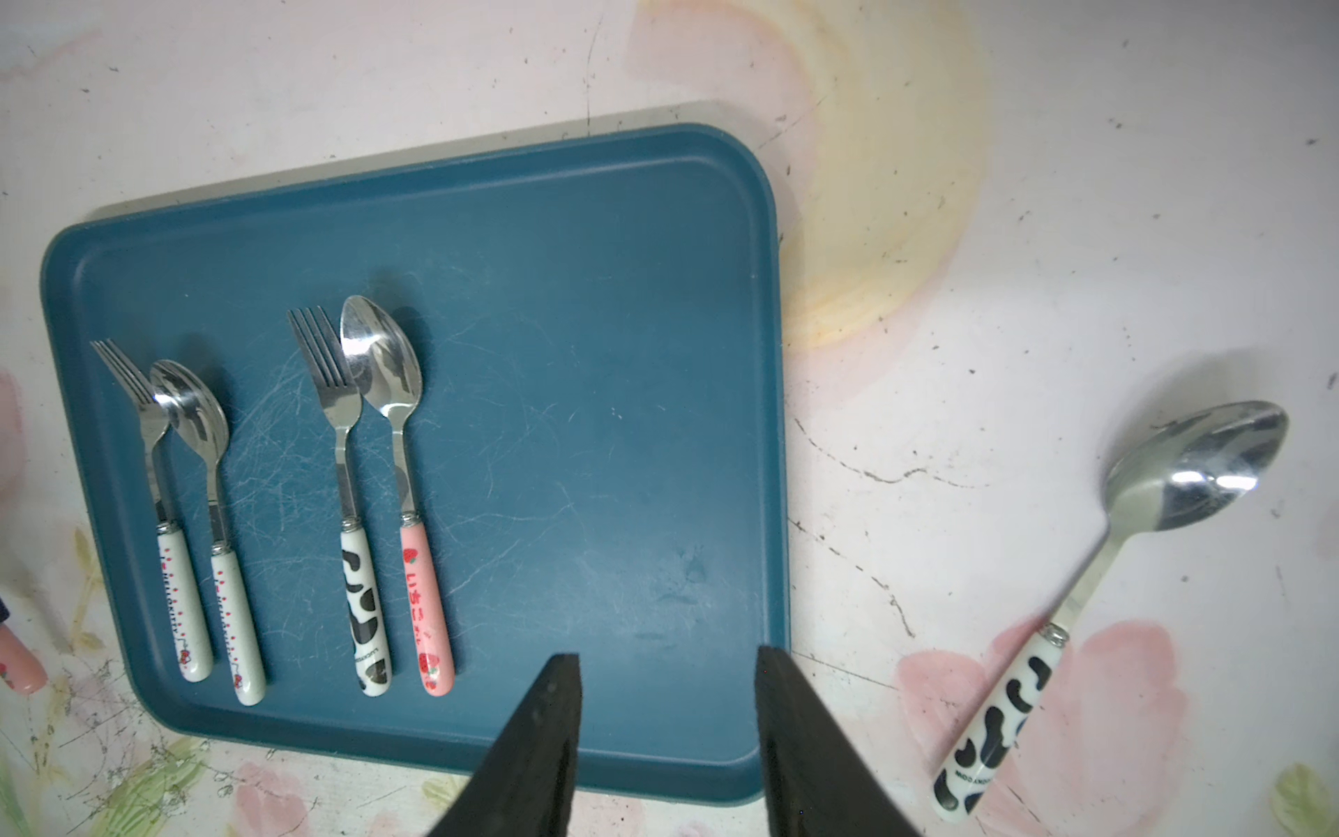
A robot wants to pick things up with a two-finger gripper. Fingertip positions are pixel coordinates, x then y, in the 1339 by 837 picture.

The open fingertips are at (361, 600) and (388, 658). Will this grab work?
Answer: No

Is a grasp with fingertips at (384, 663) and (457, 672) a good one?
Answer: No

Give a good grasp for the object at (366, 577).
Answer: [[338, 566], [392, 565]]

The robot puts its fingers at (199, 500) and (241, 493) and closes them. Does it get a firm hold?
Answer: Yes

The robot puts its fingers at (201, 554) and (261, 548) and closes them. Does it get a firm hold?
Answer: Yes

